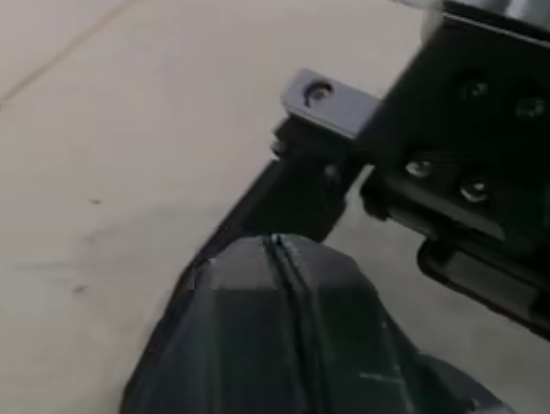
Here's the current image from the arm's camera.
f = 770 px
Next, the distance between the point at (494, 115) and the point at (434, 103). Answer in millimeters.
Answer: approx. 10 mm
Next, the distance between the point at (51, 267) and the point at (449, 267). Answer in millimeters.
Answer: approx. 137 mm
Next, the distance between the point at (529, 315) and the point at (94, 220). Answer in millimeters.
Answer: approx. 158 mm
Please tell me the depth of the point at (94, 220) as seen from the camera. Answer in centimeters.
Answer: approx. 25.8 cm
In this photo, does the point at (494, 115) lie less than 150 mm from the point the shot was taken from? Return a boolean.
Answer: true
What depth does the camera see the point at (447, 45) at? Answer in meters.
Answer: approx. 0.123 m
